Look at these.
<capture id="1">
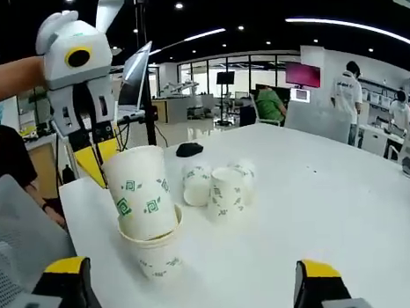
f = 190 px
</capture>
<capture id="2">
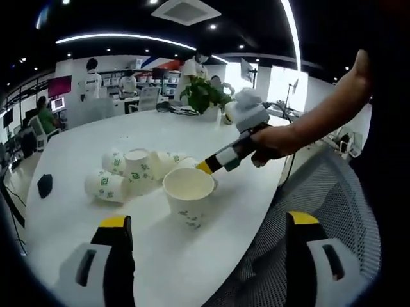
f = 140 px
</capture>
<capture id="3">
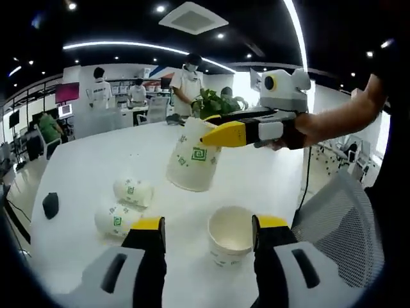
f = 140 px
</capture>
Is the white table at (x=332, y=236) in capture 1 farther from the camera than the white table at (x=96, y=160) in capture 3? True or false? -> False.
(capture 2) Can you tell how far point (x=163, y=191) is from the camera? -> Around 288 mm.
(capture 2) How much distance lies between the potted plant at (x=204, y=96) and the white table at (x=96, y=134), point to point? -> Around 677 mm.
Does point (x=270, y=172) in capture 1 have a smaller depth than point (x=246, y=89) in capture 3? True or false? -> True.
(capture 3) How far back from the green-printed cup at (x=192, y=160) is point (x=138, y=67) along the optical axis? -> Around 3982 mm.
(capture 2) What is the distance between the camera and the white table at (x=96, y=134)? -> Around 543 mm.
